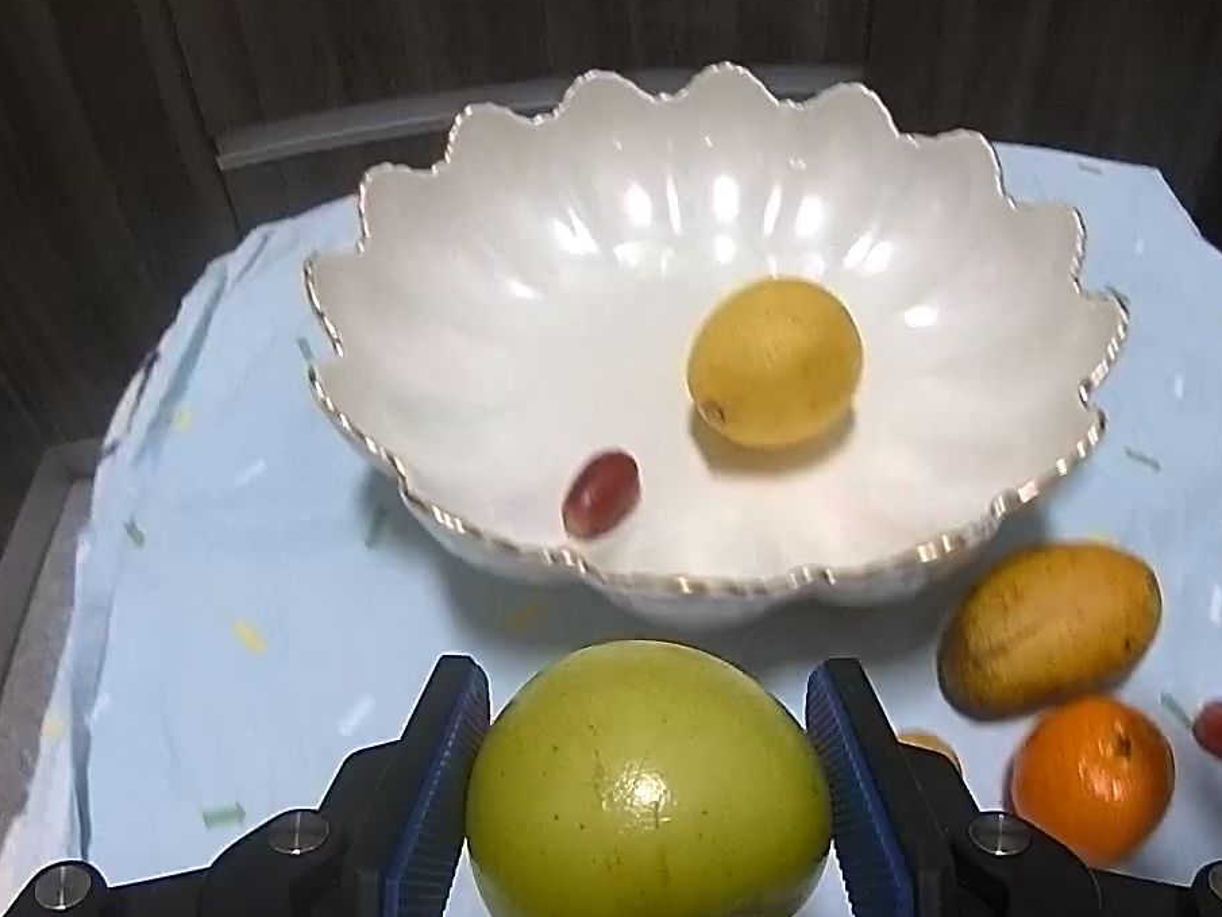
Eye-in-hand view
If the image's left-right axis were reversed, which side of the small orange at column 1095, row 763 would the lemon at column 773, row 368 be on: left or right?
right
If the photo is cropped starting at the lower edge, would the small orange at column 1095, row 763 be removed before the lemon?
yes
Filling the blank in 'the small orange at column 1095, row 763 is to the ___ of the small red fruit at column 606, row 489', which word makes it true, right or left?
right
